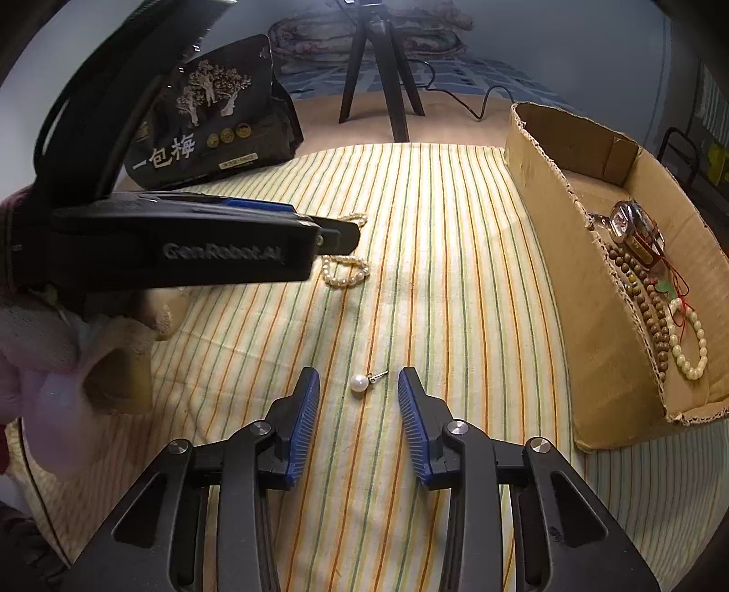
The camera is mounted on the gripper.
**Question:** Could you figure out which of the spot at pixel (342, 306) and the spot at pixel (320, 433) is farther away?
**Answer:** the spot at pixel (342, 306)

**Question:** How far from the camera would you say the spot at pixel (521, 427) is, in mm?
**Answer:** 102 mm

**Question:** Distance from camera: which is greater, the spot at pixel (471, 317) or the spot at pixel (219, 313)?
**Answer:** the spot at pixel (219, 313)

**Question:** Not the pixel distance, the real one: how far is the spot at pixel (320, 433) from the spot at pixel (342, 306), in mm?
**Answer:** 67 mm

